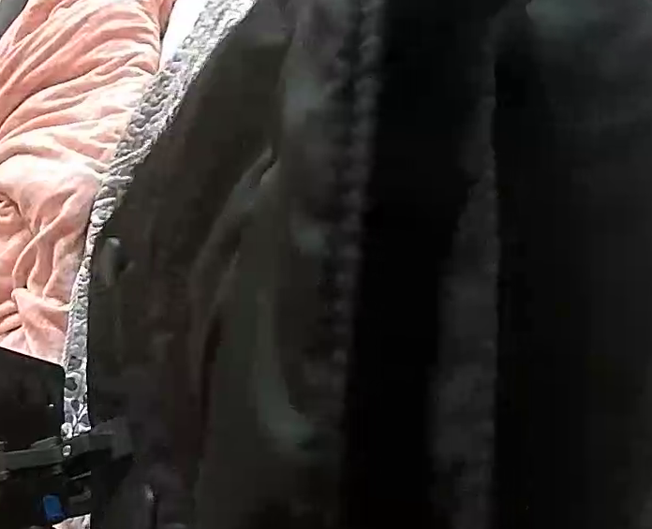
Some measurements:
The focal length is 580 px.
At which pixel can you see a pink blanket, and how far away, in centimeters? column 34, row 152, 97.5cm
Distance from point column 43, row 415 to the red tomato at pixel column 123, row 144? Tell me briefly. I can't spot any red tomato.
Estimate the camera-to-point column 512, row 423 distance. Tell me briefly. Around 7.0cm.
